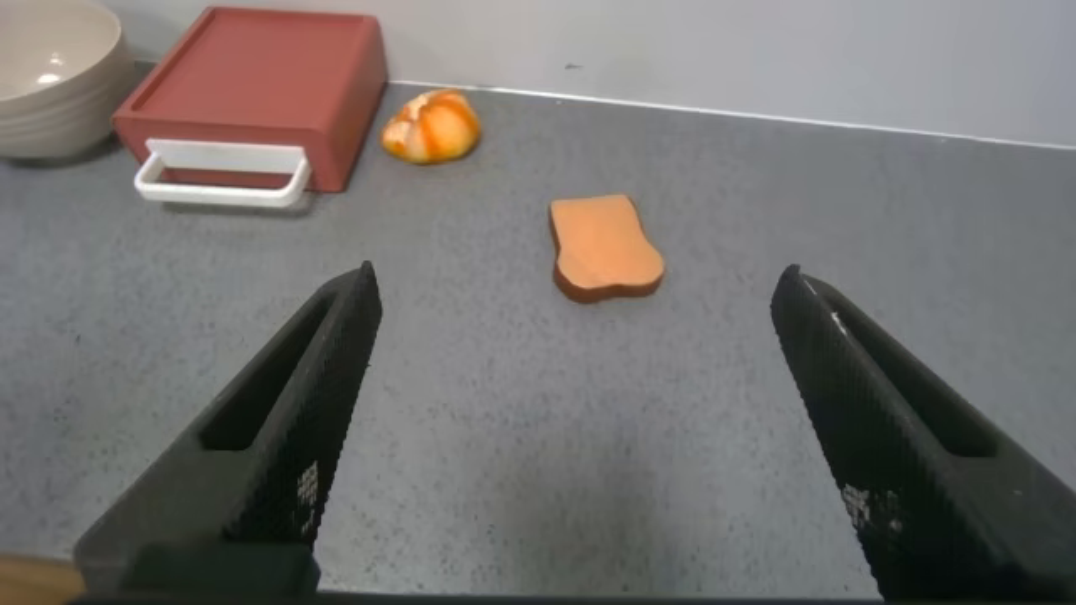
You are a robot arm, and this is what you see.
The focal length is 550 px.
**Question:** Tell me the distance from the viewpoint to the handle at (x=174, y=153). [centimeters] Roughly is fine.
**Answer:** Close to 51 centimeters.

